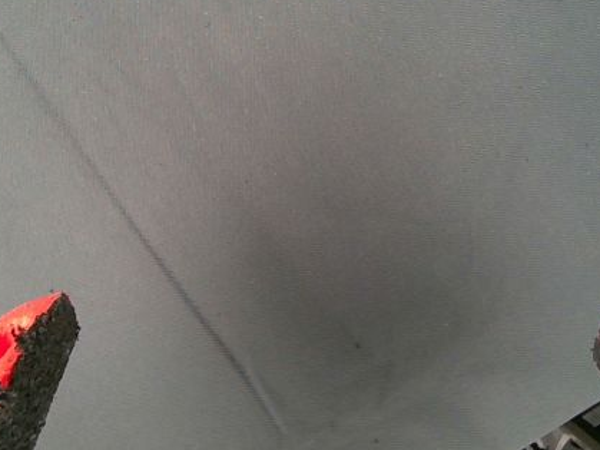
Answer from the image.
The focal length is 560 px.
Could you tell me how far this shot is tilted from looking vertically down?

Around 12°.

